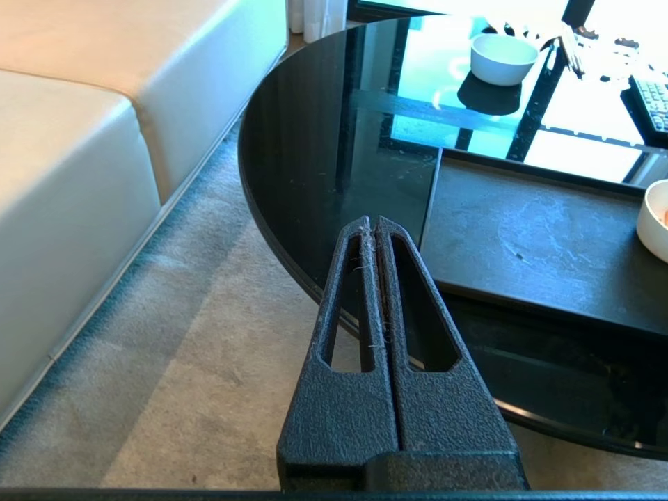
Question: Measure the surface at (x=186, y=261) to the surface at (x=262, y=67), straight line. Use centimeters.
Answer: ~68.7 cm

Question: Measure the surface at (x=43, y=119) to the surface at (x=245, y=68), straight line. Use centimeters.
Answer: ~67.7 cm

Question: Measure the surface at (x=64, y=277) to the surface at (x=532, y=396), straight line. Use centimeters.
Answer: ~68.2 cm

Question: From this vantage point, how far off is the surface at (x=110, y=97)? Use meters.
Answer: About 0.783 m from the camera.

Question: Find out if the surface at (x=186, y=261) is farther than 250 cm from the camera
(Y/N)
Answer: N

